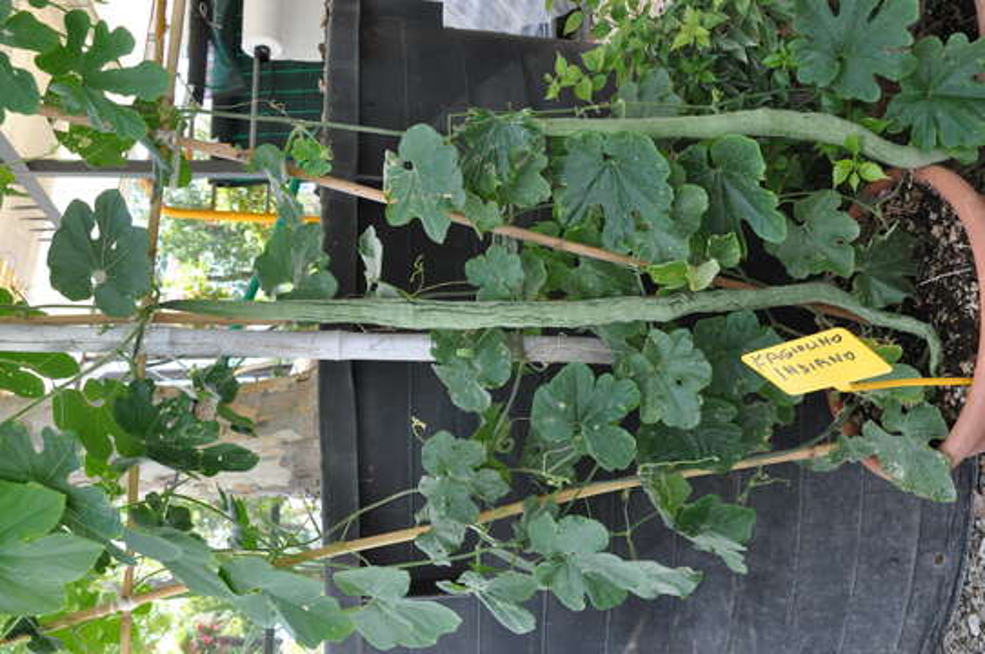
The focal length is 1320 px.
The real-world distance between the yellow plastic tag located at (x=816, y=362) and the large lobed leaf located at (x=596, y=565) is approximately 0.35 m.
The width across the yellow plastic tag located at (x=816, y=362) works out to 0.06 m.
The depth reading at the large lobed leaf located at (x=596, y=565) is 1.54 m.
